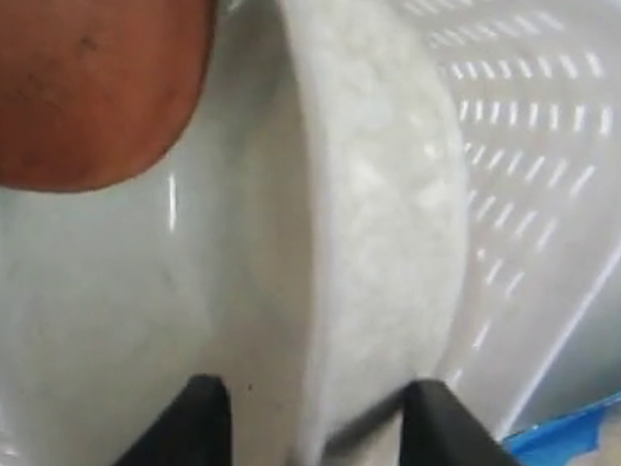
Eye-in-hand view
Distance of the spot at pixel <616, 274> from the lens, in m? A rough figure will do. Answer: approx. 0.22 m
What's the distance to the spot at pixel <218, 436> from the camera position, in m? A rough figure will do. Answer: approx. 0.10 m
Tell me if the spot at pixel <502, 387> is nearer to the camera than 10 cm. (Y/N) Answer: N
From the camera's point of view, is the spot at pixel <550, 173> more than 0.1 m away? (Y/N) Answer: Y
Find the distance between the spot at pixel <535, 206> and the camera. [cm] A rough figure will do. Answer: approx. 21 cm
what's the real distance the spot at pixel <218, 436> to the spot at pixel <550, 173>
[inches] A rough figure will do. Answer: approx. 5 in
